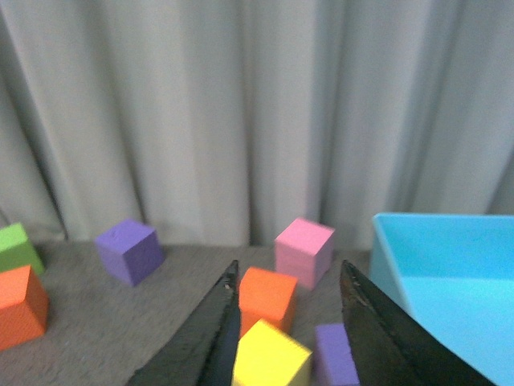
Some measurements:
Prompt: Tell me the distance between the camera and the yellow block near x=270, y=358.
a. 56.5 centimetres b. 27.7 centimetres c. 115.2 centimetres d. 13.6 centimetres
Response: b. 27.7 centimetres

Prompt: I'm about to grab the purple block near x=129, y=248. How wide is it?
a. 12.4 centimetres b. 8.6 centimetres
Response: b. 8.6 centimetres

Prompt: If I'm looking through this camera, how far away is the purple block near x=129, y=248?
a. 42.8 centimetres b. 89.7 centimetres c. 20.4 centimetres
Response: a. 42.8 centimetres

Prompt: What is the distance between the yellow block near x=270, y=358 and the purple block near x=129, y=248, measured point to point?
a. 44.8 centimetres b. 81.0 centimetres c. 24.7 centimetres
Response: c. 24.7 centimetres

